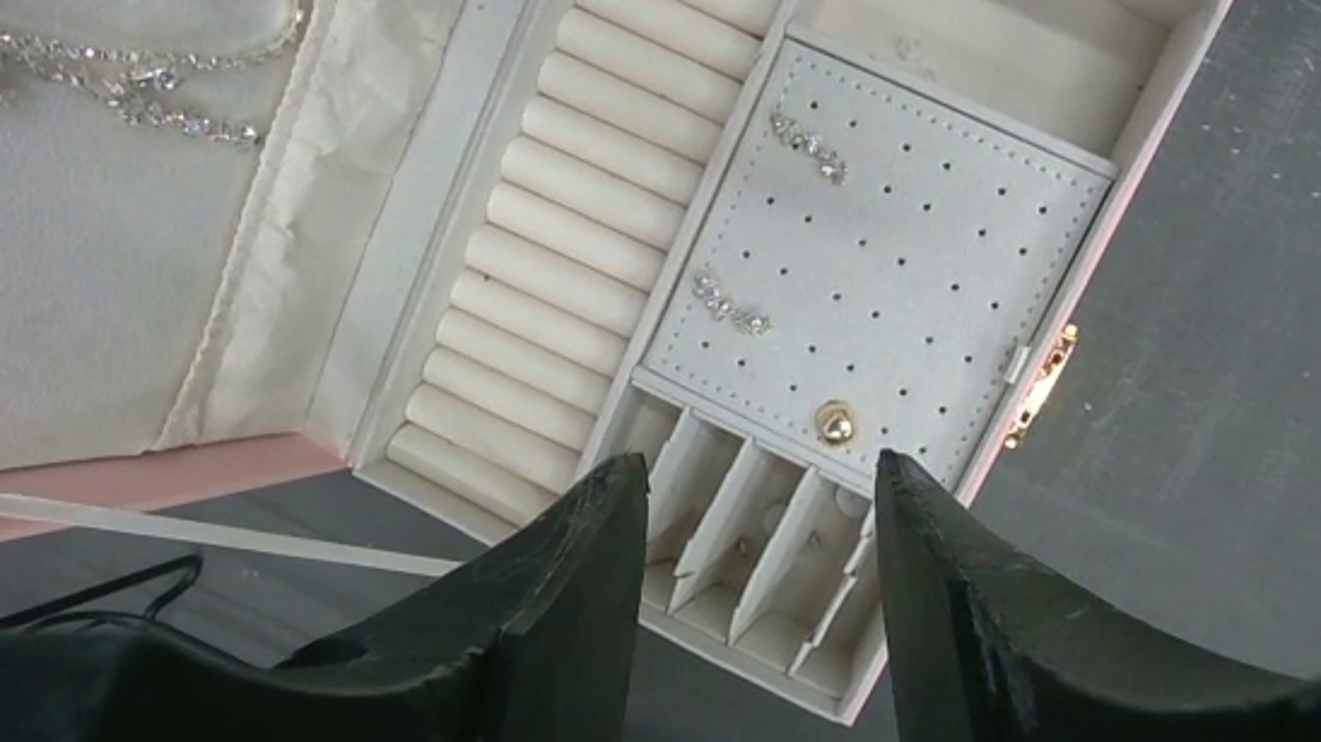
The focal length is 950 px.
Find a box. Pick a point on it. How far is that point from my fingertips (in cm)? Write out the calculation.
Where the fingertips would meet: at (756, 479), depth ≈ 14.9 cm
Box: at (799, 109), depth ≈ 26.1 cm
Ahead = object depth - fingertip depth = 26.1 - 14.9 = 11.2 cm
Right of the fingertips ≈ 1.3 cm
Down from the fingertips ≈ -8.8 cm
Distance = sqrt(ahead^2 + right^2 + down^2) = sqrt(11.2^2 + 1.3^2 + (-8.8)^2) = 14.3 cm
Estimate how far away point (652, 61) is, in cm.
27.1
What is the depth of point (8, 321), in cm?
19.4
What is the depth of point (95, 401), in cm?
22.1
